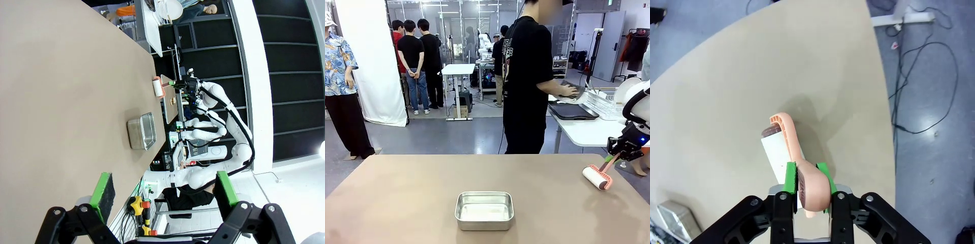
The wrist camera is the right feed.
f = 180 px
Which one is closer to the lens, the drum at (775,149) or pixel (710,34), in this image?
the drum at (775,149)

Which one is closer to the lens, pixel (804,223) or pixel (677,46), in this image?
pixel (804,223)

Which one is closer to the lens, pixel (714,191) or pixel (931,112), in this image?
pixel (714,191)

